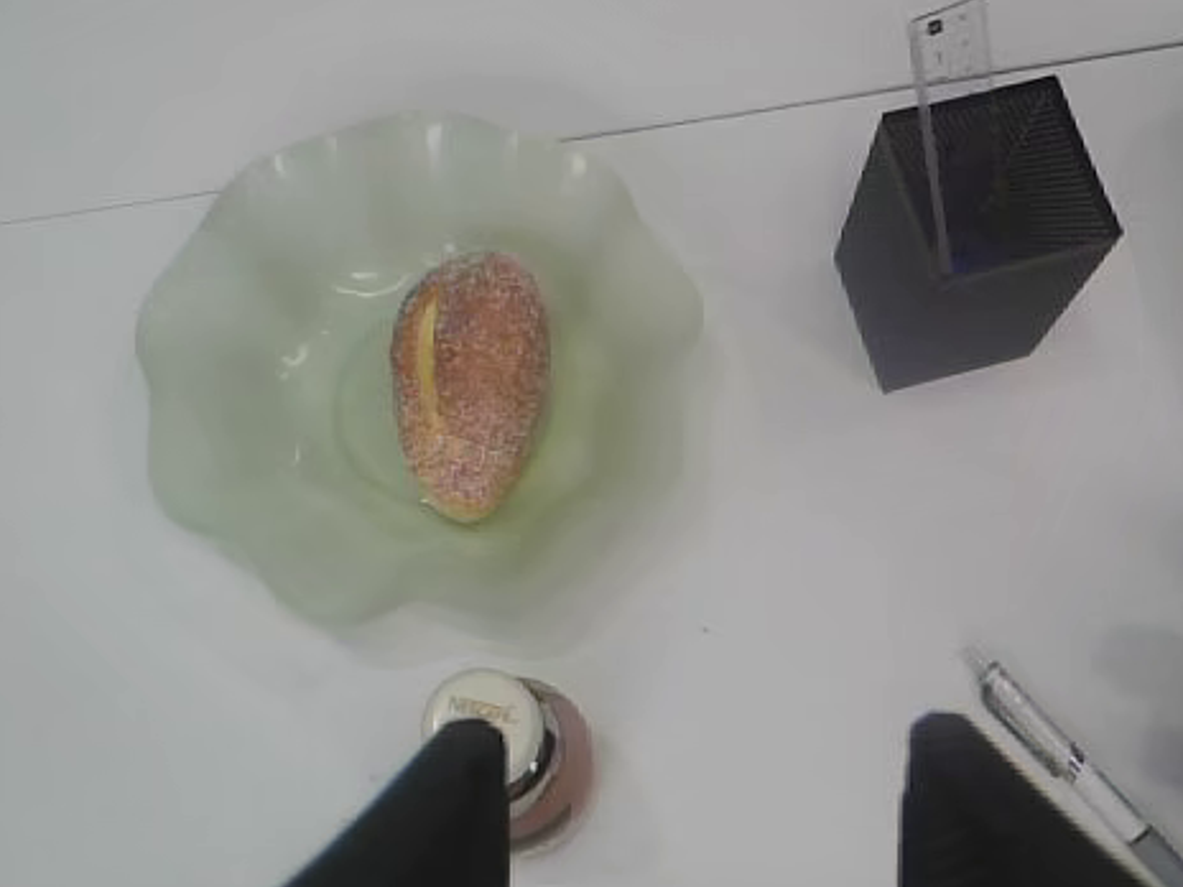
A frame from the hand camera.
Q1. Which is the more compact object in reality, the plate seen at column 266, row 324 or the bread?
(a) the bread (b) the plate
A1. (a) the bread

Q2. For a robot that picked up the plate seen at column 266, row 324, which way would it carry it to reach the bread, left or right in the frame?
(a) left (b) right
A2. (b) right

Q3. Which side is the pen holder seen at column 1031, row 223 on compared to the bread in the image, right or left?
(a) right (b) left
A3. (a) right

